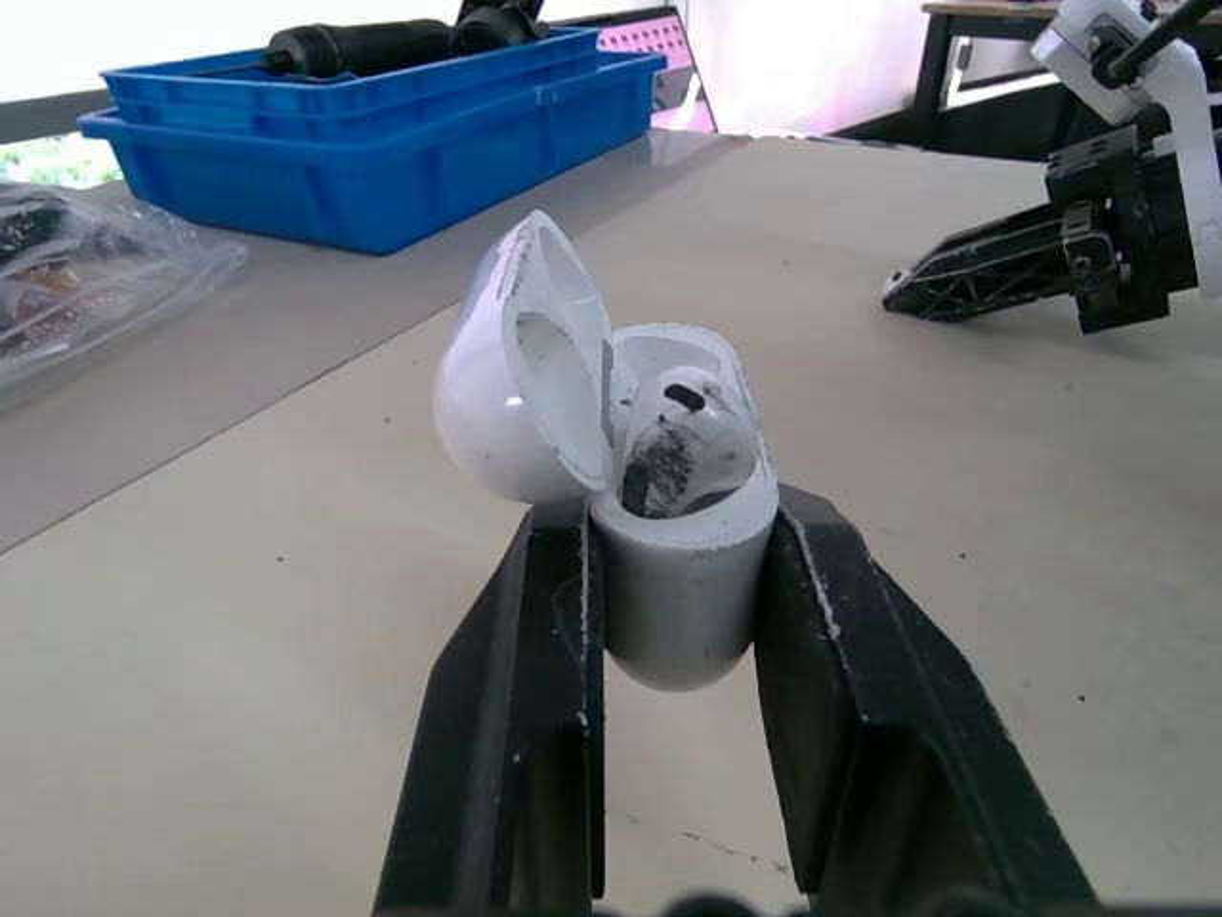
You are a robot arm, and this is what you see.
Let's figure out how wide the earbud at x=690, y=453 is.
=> I'd put it at 1.4 centimeters.
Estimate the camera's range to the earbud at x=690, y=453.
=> About 7.5 centimeters.
